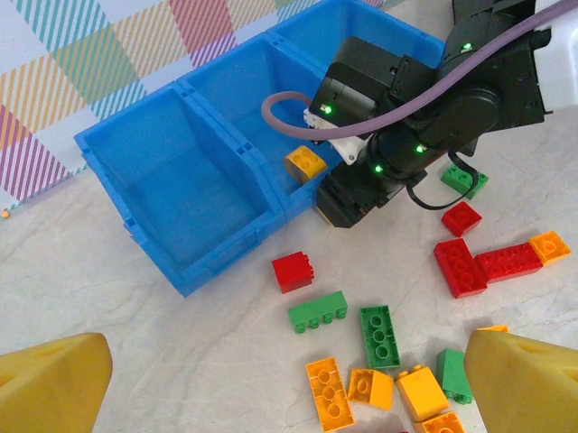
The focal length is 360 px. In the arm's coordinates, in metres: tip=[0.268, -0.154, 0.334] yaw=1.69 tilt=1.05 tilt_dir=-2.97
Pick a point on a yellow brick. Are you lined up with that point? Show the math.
Yellow brick: pixel (424, 399)
Spot straight below the gripper: (317, 426)
Gap right in the picture: about 0.102 m
Gap up in the picture: about 0.018 m
Picture right, in the arm's axes = (cos(yaw), sin(yaw)) = (cos(1.69), sin(1.69)) = (-0.119, 0.993)
Picture up, in the arm's axes = (-sin(yaw), cos(yaw)) = (-0.993, -0.119)
Move = gap right * picture right + gap up * picture up = 0.102 * (-0.119, 0.993) + 0.018 * (-0.993, -0.119) = (-0.030, 0.099) m
Target = tip + move = (0.268, -0.154) + (-0.030, 0.099) = (0.238, -0.055) m
Length of the move = sqrt((-0.030)^2 + 0.099^2) = 0.103 m
Lined up (within 0.02 m)? 0.103 >= 0.02, so no
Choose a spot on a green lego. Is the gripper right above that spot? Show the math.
Green lego: pixel (382, 352)
Spot straight below the gripper: (317, 426)
Gap right in the picture: about 0.072 m
Gap up in the picture: about 0.065 m
Picture right, in the arm's axes = (cos(yaw), sin(yaw)) = (cos(1.69), sin(1.69)) = (-0.119, 0.993)
Picture up, in the arm's axes = (-sin(yaw), cos(yaw)) = (-0.993, -0.119)
Move = gap right * picture right + gap up * picture up = 0.072 * (-0.119, 0.993) + 0.065 * (-0.993, -0.119) = (-0.073, 0.064) m
Target = tip + move = (0.268, -0.154) + (-0.073, 0.064) = (0.195, -0.090) m
Length of the move = sqrt((-0.073)^2 + 0.064^2) = 0.097 m
Lined up (within 0.02 m)? 0.097 >= 0.02, so no
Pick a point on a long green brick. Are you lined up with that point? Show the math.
Long green brick: pixel (454, 176)
Spot straight below the gripper: (317, 426)
Gap right in the picture: about 0.200 m
Gap up in the picture: about 0.280 m
Picture right, in the arm's axes = (cos(yaw), sin(yaw)) = (cos(1.69), sin(1.69)) = (-0.119, 0.993)
Picture up, in the arm's axes = (-sin(yaw), cos(yaw)) = (-0.993, -0.119)
Move = gap right * picture right + gap up * picture up = 0.200 * (-0.119, 0.993) + 0.280 * (-0.993, -0.119) = (-0.302, 0.165) m
Target = tip + move = (0.268, -0.154) + (-0.302, 0.165) = (-0.034, 0.011) m
Length of the move = sqrt((-0.302)^2 + 0.165^2) = 0.344 m
Lined up (within 0.02 m)? 0.344 >= 0.02, so no
